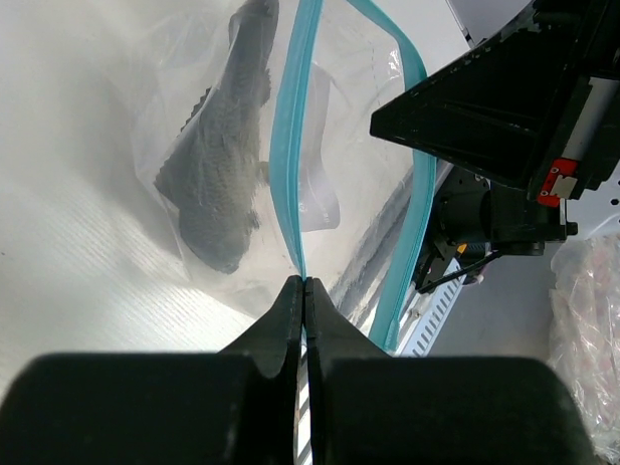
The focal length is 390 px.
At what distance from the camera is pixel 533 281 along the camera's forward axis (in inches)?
24.94

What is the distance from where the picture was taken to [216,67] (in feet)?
1.112

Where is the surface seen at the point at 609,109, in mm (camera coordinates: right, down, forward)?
(106, -43, 137)

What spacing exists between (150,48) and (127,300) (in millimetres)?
197

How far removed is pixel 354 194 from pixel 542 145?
0.266 m

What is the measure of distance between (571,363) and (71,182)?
2.325 ft

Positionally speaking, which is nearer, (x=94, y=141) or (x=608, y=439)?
(x=94, y=141)

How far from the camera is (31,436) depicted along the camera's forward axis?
29mm

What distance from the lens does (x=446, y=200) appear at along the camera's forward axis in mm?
484

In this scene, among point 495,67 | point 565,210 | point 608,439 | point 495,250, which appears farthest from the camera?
point 608,439

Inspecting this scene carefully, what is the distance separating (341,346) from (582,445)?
55 millimetres

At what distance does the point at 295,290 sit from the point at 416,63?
134mm

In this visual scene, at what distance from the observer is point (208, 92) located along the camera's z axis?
13.06 inches

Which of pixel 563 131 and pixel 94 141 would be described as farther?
pixel 94 141

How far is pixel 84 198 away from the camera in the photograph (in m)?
0.278

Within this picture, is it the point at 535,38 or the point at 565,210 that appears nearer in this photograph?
the point at 535,38

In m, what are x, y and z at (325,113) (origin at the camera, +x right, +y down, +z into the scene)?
(0.016, -0.123, 0.408)

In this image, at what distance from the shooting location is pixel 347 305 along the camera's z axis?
412mm

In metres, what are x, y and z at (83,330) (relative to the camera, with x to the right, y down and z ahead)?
(-0.159, 0.070, 0.274)

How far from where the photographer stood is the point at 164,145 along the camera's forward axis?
0.311 meters

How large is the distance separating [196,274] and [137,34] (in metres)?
0.193

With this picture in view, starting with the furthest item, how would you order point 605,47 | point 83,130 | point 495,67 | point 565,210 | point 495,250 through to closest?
point 495,250 → point 565,210 → point 83,130 → point 495,67 → point 605,47

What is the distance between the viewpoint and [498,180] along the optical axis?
17.7 cm
